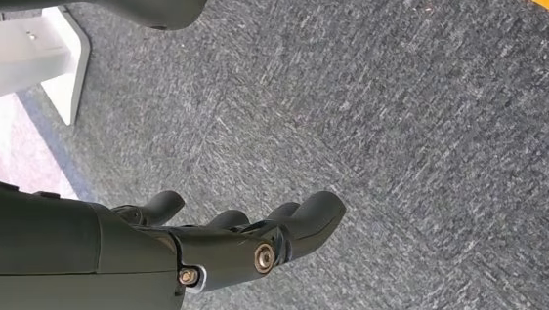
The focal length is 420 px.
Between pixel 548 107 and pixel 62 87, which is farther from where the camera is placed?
pixel 62 87

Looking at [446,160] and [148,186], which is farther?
[148,186]

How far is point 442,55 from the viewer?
522 mm

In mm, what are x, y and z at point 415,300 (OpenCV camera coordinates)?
(191, 201, 593)

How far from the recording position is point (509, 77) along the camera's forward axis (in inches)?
19.05

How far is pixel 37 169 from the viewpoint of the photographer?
4.730 ft

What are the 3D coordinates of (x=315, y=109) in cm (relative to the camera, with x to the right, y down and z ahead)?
(5.8, -6.7, 64.6)

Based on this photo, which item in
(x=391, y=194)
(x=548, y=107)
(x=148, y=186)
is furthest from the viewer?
(x=148, y=186)

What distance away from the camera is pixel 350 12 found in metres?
0.585

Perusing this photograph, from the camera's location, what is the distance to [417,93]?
1.796 ft

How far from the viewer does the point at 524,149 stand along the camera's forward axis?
486 millimetres

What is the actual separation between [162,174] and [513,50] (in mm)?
694

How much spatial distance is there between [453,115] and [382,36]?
5.26 inches

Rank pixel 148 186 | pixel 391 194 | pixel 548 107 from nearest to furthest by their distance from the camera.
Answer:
pixel 548 107 → pixel 391 194 → pixel 148 186

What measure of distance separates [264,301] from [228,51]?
1.530 feet

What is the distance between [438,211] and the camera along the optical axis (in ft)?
1.821

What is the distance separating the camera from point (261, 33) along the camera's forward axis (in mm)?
685

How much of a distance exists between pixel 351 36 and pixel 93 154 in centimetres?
83.2

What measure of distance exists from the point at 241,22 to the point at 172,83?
22.5 cm

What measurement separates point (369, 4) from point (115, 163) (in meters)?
0.758

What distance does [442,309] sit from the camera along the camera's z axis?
57.1 cm

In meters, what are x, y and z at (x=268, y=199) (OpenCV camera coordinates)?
(-0.013, 0.078, 0.739)

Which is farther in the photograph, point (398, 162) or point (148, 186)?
point (148, 186)
